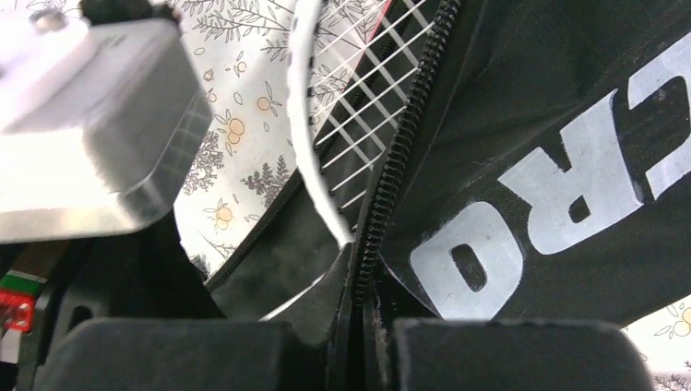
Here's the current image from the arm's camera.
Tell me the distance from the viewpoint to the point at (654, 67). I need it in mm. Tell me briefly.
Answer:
Roughly 195 mm.
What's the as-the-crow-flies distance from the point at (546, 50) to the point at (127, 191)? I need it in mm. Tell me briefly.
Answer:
Looks like 207 mm.
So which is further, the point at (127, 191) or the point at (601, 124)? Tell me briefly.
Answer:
The point at (601, 124) is deeper.
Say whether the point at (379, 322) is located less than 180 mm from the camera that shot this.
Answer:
Yes
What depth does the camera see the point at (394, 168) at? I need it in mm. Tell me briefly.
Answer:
Roughly 116 mm from the viewpoint.
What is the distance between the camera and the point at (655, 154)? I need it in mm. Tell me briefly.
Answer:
Its depth is about 204 mm.
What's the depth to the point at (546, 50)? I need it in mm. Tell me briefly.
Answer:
I'd say 202 mm.
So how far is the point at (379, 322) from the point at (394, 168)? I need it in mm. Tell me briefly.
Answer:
About 51 mm, straight-line.
